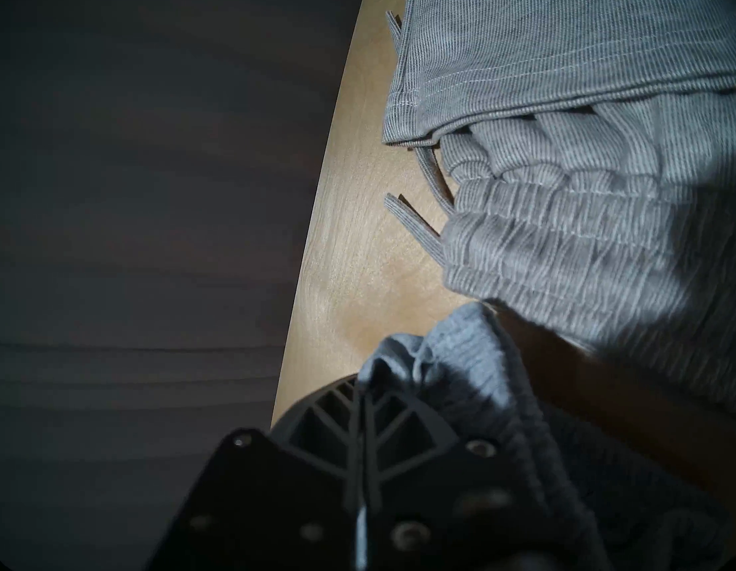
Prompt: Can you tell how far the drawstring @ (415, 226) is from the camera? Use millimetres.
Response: roughly 162mm

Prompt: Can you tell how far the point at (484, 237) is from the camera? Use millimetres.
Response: roughly 105mm

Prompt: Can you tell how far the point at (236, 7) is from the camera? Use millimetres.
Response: roughly 559mm

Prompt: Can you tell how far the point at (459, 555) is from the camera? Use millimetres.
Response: roughly 45mm

